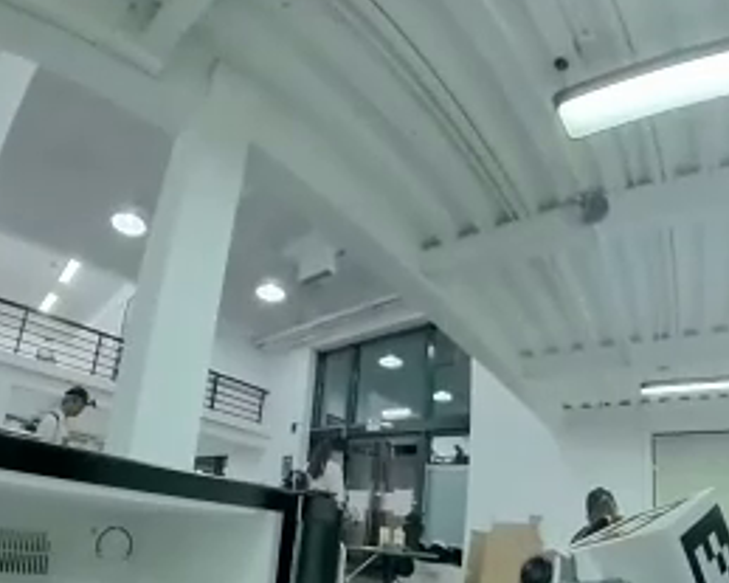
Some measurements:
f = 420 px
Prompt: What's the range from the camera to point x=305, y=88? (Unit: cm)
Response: 193.8 cm

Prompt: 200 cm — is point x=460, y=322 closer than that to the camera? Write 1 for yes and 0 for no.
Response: 0

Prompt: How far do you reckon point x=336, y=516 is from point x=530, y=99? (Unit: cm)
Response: 205.6 cm

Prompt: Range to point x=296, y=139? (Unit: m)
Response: 2.072 m

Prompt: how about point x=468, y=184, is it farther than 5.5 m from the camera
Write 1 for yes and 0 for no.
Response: 0

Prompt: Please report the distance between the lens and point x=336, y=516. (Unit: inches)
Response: 13.7 in

